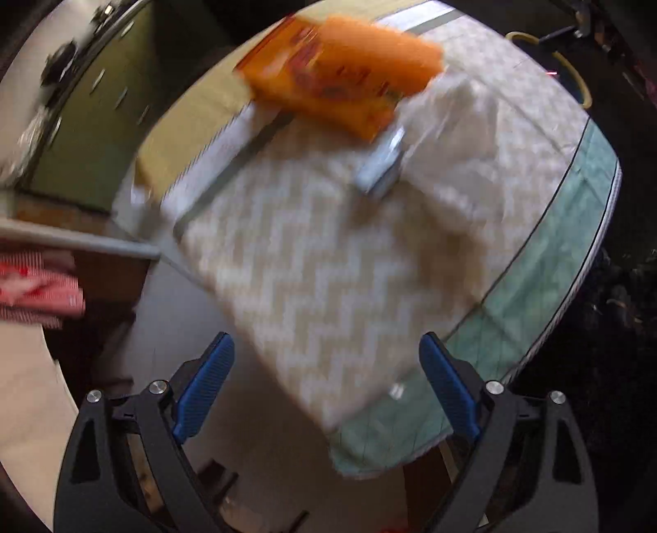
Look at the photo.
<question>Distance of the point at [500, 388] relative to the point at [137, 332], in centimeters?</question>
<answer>151.9</answer>
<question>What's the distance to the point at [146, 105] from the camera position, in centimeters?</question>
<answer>100.2</answer>
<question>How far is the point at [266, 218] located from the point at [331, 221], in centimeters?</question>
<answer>6.6</answer>
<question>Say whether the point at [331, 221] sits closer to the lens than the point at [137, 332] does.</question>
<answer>Yes.</answer>
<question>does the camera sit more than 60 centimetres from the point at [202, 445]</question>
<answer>Yes.</answer>
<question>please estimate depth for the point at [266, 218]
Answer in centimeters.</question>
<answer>25.0</answer>
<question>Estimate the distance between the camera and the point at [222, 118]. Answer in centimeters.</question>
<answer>27.3</answer>
